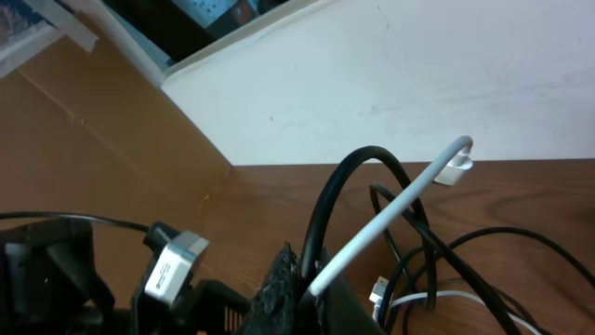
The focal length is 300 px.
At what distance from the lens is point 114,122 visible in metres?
0.813

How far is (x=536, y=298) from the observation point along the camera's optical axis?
36.4 centimetres

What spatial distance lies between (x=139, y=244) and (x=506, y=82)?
0.919 meters

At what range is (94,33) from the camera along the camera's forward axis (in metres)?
0.783

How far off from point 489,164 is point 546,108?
0.131m

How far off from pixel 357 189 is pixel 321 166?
0.512 ft

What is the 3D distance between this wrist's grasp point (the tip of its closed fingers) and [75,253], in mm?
213

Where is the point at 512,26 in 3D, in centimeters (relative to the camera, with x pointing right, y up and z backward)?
(26.9, 17.1, -36.8)

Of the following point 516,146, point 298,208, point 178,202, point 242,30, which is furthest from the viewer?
point 178,202

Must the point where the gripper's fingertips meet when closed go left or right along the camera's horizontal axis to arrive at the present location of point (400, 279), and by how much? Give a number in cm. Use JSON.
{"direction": "right", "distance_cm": 16.5}

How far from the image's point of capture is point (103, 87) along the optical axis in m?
0.795

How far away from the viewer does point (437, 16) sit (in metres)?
0.399

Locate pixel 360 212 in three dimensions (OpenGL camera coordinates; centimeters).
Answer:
(13.2, -9.4, -60.8)

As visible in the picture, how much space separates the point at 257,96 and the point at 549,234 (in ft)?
1.942

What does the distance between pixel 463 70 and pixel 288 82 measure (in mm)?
324

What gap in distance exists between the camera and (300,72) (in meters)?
0.592

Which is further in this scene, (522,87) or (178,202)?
(178,202)

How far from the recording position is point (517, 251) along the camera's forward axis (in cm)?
40.8

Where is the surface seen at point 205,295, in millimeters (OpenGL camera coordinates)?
(-82, -120, -278)

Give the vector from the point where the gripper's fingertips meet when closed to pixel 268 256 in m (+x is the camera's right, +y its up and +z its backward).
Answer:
(-0.058, -0.164, -0.568)

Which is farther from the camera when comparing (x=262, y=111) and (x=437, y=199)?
(x=262, y=111)

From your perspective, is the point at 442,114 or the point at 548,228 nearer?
the point at 548,228

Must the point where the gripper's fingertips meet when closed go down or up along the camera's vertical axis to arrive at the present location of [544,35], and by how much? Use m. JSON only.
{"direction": "up", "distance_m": 0.191}

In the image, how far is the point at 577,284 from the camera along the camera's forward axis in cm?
35.2

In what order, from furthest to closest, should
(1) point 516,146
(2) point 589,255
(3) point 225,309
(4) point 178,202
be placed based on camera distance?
(4) point 178,202 > (1) point 516,146 > (2) point 589,255 > (3) point 225,309

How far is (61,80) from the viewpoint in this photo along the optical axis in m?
0.731

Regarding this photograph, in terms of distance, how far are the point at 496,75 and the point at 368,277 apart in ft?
1.183
